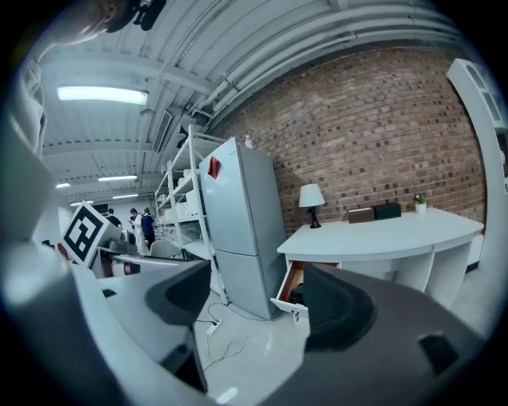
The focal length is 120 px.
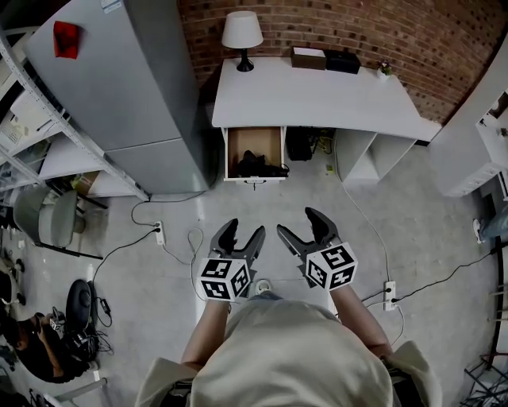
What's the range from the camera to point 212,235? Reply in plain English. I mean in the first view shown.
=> It's 1055 mm away.
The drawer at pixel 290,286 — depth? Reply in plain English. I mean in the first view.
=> Roughly 647 mm.
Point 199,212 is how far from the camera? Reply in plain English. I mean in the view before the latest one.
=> The camera is 1061 mm from point 199,212.
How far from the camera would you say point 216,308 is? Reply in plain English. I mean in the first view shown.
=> Roughly 1024 mm from the viewpoint.
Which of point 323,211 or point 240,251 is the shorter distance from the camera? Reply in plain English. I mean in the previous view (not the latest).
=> It looks like point 240,251 is nearer.
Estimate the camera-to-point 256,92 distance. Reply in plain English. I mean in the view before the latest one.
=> It's roughly 1308 mm from the lens.
